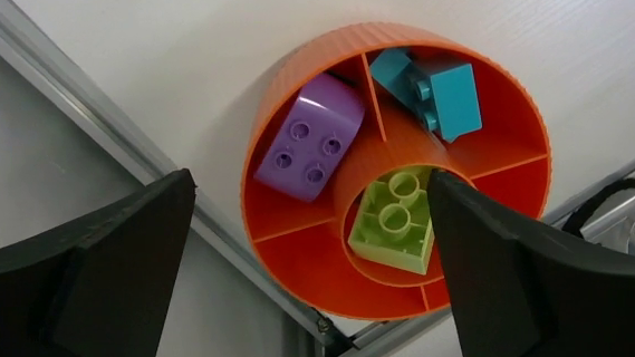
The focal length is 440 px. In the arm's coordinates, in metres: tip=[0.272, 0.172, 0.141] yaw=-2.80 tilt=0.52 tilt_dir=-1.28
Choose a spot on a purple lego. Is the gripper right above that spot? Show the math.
Purple lego: pixel (323, 122)
Where the gripper would land: (309, 133)
Gap right in the image ≈ 0.005 m
Gap up in the image ≈ 0.006 m
Image right, in the arm's axes = (cos(yaw), sin(yaw)) = (cos(-2.80), sin(-2.80)) = (-0.942, -0.335)
Image up, in the arm's axes = (-sin(yaw), cos(yaw)) = (0.335, -0.942)
Move = gap right × image right + gap up × image up = 0.005 × (-0.942, -0.335) + 0.006 × (0.335, -0.942) = (-0.003, -0.007) m
New position = tip + move = (0.272, 0.172) + (-0.003, -0.007) = (0.269, 0.165) m
Distance to move = √((-0.003)² + (-0.007)²) = 0.008 m
Lined up (within 0.02 m)? 0.008 < 0.02, so yes
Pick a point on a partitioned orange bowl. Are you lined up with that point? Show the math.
Partitioned orange bowl: pixel (308, 256)
Where the gripper would land: (309, 133)
Gap right in the image ≈ -0.003 m
Gap up in the image ≈ -0.078 m
Image right, in the arm's axes = (cos(yaw), sin(yaw)) = (cos(-2.80), sin(-2.80)) = (-0.942, -0.335)
Image up, in the arm's axes = (-sin(yaw), cos(yaw)) = (0.335, -0.942)
Move = gap right × image right + gap up × image up = -0.003 × (-0.942, -0.335) + (-0.078) × (0.335, -0.942) = (-0.023, 0.074) m
New position = tip + move = (0.272, 0.172) + (-0.023, 0.074) = (0.249, 0.246) m
Distance to move = √((-0.023)² + 0.074²) = 0.077 m
Lined up (within 0.02 m)? 0.077 ≥ 0.02, so no
